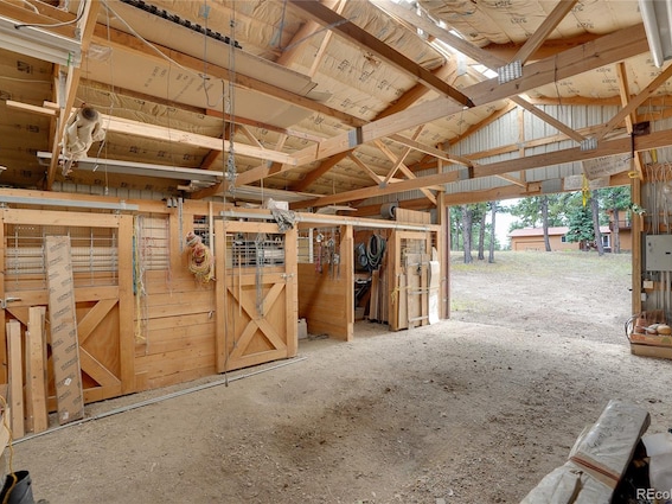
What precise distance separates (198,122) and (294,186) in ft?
11.4

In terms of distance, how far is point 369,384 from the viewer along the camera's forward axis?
409 centimetres

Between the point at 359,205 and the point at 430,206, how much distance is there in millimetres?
2172

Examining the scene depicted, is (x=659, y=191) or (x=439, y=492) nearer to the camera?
(x=439, y=492)

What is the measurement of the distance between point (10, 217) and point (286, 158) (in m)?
3.04

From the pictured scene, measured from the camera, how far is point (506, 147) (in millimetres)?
7323

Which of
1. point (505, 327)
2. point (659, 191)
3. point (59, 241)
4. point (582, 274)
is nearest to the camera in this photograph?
point (59, 241)

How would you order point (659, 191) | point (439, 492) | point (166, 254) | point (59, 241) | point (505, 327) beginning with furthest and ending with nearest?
point (505, 327)
point (659, 191)
point (166, 254)
point (59, 241)
point (439, 492)

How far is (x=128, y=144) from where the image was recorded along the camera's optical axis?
228 inches

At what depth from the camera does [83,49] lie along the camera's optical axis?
193 cm

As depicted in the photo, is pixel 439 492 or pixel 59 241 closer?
pixel 439 492

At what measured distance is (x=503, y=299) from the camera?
408 inches

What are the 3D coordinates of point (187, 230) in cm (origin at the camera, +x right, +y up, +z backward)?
(-190, 27, -425)

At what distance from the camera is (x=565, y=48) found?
434 centimetres

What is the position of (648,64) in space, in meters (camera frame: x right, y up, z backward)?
(3.94, 2.36, -4.21)

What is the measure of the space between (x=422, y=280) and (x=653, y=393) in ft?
13.6

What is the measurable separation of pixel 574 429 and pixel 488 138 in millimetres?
6418

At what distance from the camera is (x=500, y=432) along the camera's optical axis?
300cm

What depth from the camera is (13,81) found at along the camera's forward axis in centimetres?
383

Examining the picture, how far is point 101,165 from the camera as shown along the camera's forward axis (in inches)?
196

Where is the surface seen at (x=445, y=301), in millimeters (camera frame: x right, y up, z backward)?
(2674, -1224, -8187)

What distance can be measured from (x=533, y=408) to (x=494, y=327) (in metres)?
3.90

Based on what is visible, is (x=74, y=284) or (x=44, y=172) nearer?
(x=74, y=284)
